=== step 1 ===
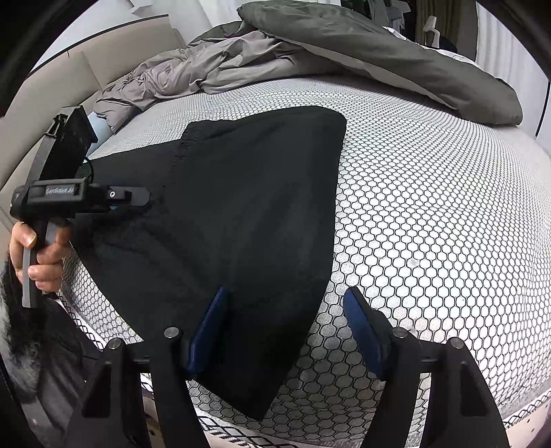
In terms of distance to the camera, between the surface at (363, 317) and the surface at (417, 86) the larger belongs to the surface at (417, 86).
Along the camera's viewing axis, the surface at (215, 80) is 21.4 in out.
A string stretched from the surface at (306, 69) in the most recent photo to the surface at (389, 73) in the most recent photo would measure 11.1 in.
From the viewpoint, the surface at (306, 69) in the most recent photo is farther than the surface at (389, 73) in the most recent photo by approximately 6.8 in.
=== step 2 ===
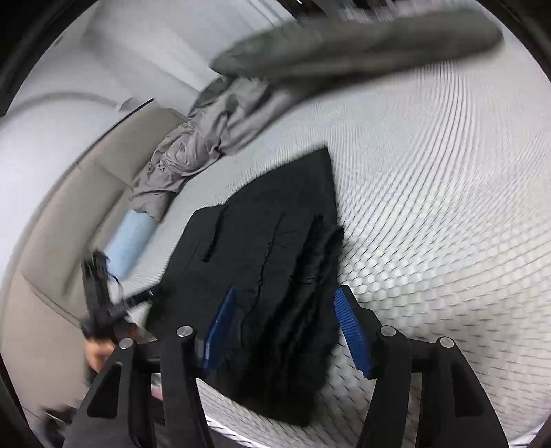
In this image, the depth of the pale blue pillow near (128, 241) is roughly 34.2 in.
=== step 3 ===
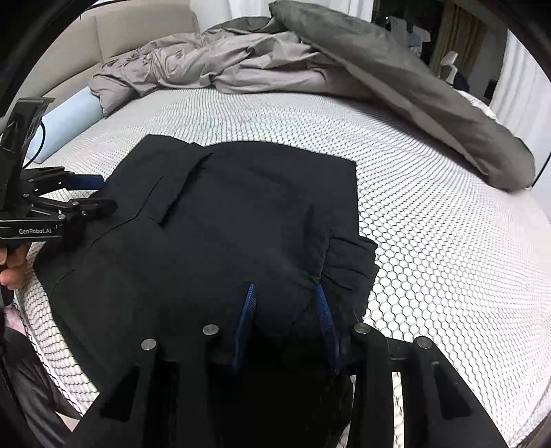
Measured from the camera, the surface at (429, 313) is 5.5 in away.
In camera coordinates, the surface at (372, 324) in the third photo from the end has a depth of 3.1 in.
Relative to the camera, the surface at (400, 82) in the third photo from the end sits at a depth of 13.4 in.
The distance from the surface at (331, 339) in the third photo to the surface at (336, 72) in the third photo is 25.7 in.
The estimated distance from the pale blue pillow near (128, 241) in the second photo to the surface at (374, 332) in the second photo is 44.9 in.
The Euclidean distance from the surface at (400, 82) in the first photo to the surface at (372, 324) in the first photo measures 20.9 in.
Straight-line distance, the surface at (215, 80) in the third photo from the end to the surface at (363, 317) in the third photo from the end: 30.4 in.
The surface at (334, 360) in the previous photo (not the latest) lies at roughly 4.7 in from the camera.
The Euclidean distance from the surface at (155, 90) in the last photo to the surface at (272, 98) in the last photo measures 23.6 in.
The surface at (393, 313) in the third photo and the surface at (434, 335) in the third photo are 1.8 in apart.
